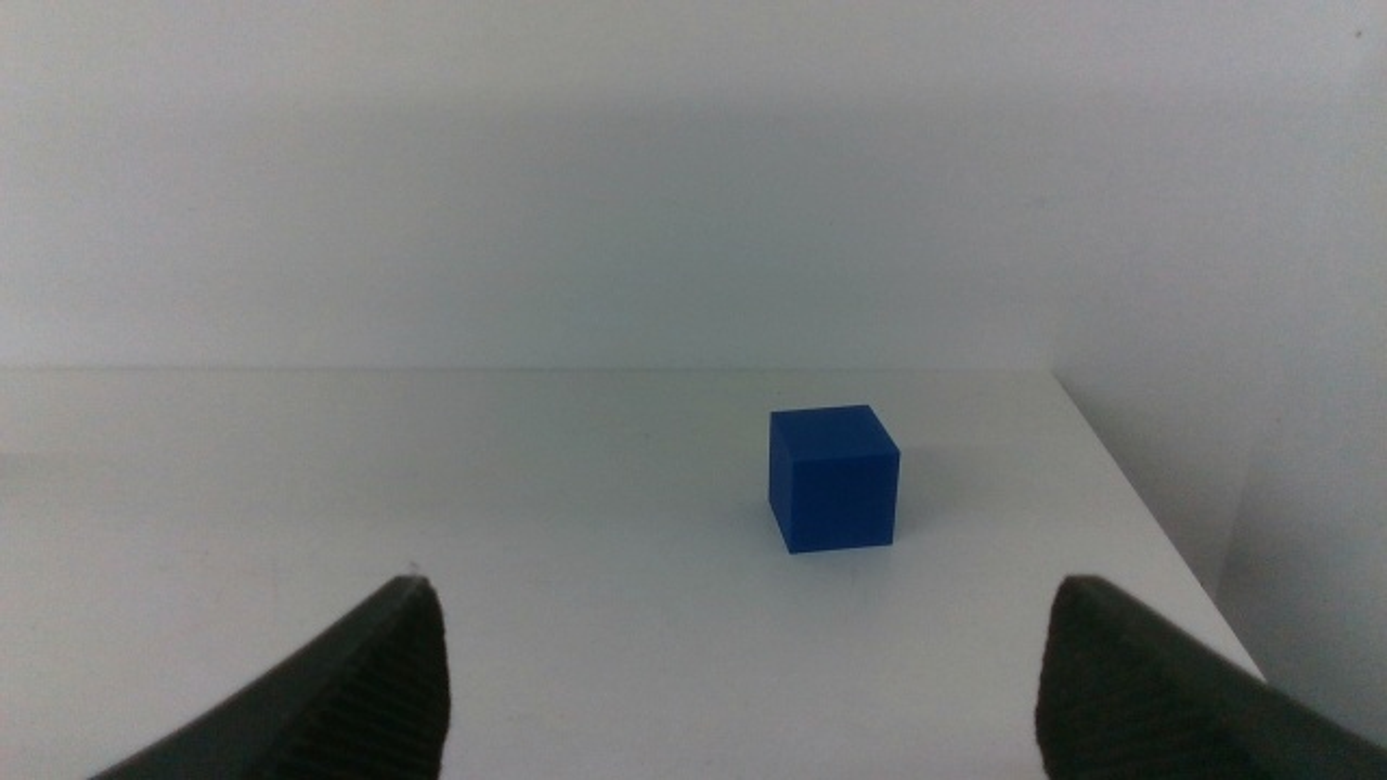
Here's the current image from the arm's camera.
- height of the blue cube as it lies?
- 0.054 m.
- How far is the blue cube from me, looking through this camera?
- 0.438 m.
